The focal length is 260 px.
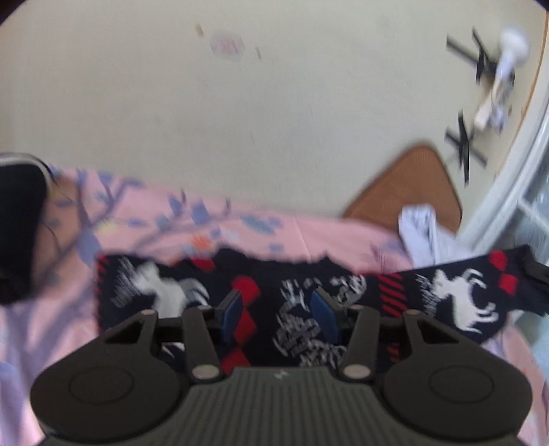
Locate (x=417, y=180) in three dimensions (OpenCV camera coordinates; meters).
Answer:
(0.262, -0.106, 0.433)

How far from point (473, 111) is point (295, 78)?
1.335 feet

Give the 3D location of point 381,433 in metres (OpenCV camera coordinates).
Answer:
(0.020, 0.038, 0.036)

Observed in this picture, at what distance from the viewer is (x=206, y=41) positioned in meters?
0.23

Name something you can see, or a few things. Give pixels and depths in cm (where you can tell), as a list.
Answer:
- pink floral bedsheet (154, 220): 26.3 cm
- dark navy patterned garment (302, 309)

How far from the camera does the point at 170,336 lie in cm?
9.0

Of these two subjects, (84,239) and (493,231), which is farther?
(493,231)

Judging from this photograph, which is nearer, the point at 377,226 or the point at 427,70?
the point at 427,70

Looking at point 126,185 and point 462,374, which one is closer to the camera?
point 462,374

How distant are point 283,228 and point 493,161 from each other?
619 millimetres

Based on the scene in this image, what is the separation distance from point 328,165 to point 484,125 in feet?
1.20

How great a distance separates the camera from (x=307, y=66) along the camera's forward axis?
0.28 metres

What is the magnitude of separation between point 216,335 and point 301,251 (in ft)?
0.75

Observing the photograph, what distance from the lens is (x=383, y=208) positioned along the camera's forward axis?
0.45m

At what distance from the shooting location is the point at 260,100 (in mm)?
294

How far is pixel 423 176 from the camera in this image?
1.416 feet

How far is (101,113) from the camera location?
23.4cm

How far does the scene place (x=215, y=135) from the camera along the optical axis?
30.6 centimetres
